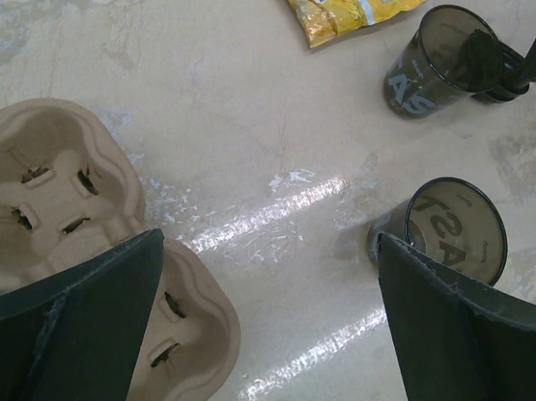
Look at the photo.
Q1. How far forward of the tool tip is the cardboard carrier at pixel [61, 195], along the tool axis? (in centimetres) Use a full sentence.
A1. Depth-wise, along the approach, the cardboard carrier at pixel [61, 195] lies in front of the fingers by 8.6 centimetres.

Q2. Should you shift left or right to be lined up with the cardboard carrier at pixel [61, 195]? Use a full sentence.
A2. The lateral correction needed for the cardboard carrier at pixel [61, 195] is to the left.

